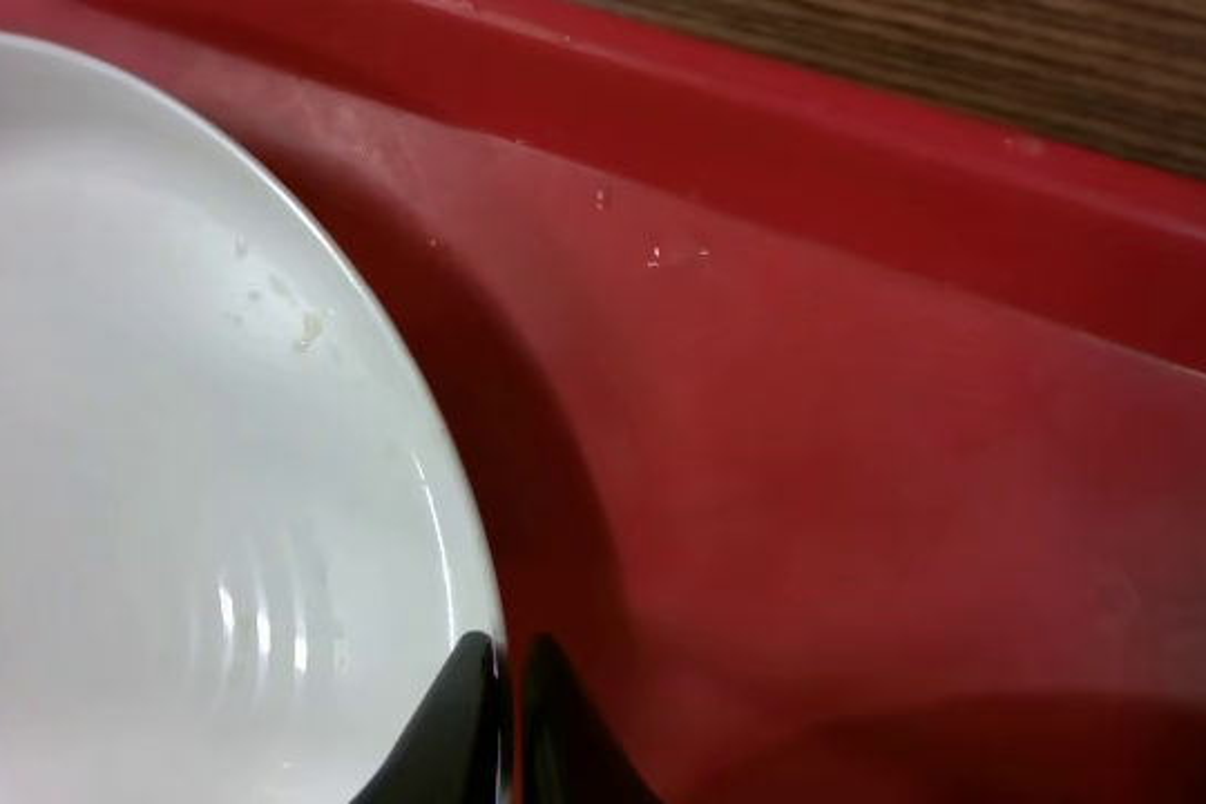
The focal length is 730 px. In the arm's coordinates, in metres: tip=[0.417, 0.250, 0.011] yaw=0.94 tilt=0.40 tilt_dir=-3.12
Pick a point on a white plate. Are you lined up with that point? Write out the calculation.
White plate: at (146, 561)
Where the gripper would land: (535, 615)
Error right in the picture ≈ -0.070 m
Error up in the picture ≈ 0.002 m
Picture right, in the arm's axes = (cos(yaw), sin(yaw)) = (cos(0.94), sin(0.94)) = (0.590, 0.808)
Picture up, in the arm's axes = (-sin(yaw), cos(yaw)) = (-0.808, 0.590)
Move = error right × picture right + error up × picture up = -0.070 × (0.590, 0.808) + 0.002 × (-0.808, 0.590) = (-0.043, -0.055) m
New position = tip + move = (0.417, 0.250) + (-0.043, -0.055) = (0.374, 0.195) m
Distance to move = √((-0.043)² + (-0.055)²) = 0.070 m
Lined up (within 0.02 m)? 0.070 ≥ 0.02, so no
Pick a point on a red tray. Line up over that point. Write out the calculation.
Red tray: at (816, 322)
Where the gripper would land: (535, 615)
Error right in the picture ≈ 0.037 m
Error up in the picture ≈ 0.044 m
Picture right, in the arm's axes = (cos(yaw), sin(yaw)) = (cos(0.94), sin(0.94)) = (0.590, 0.808)
Picture up, in the arm's axes = (-sin(yaw), cos(yaw)) = (-0.808, 0.590)
Move = error right × picture right + error up × picture up = 0.037 × (0.590, 0.808) + 0.044 × (-0.808, 0.590) = (-0.014, 0.056) m
New position = tip + move = (0.417, 0.250) + (-0.014, 0.056) = (0.403, 0.306) m
Distance to move = √((-0.014)² + 0.056²) = 0.058 m
Lined up already (within 0.02 m)? 0.058 ≥ 0.02, so no
